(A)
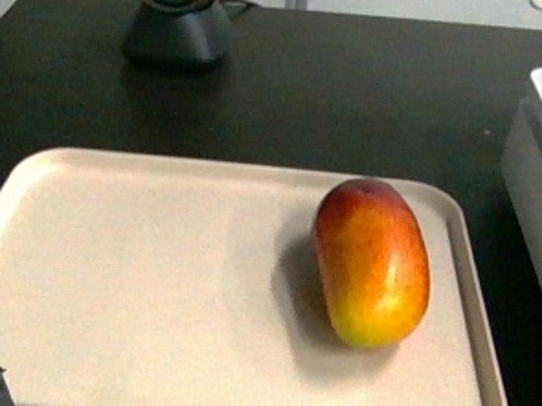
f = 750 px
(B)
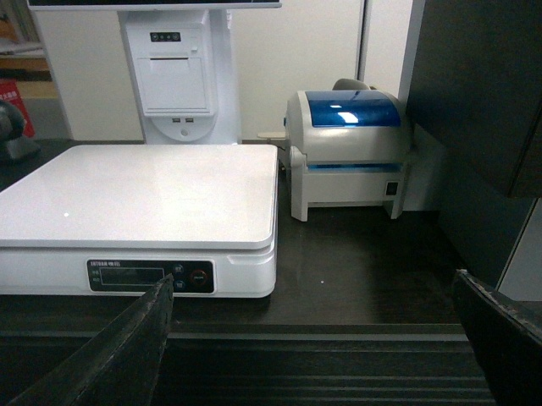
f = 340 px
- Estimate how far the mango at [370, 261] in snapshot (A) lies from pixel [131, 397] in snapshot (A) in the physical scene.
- 13.9 cm
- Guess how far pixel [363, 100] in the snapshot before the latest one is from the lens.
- 63.5 cm
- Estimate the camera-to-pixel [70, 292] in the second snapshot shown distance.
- 36.7 cm
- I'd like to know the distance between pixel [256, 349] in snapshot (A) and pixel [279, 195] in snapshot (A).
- 14.4 cm
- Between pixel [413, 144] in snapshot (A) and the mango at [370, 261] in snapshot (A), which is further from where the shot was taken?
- Pixel [413, 144] in snapshot (A)
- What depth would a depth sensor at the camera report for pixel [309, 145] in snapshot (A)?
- 57.1 cm
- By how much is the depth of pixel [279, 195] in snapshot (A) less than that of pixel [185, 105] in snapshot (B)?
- 7.9 cm
